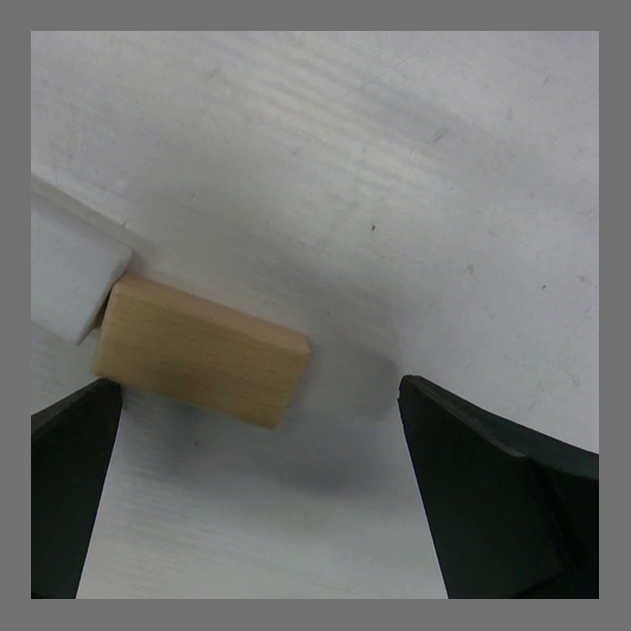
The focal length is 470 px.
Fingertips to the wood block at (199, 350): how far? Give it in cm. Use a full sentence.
Measured from the fingertips, the wood block at (199, 350) is 2.7 cm away.

